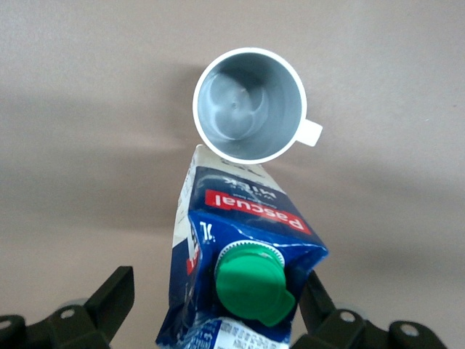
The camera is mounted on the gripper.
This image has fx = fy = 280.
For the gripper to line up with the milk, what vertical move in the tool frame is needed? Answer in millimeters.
37 mm up
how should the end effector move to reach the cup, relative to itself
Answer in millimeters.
26 mm to the right, 125 mm up, 143 mm forward
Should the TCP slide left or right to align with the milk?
Right
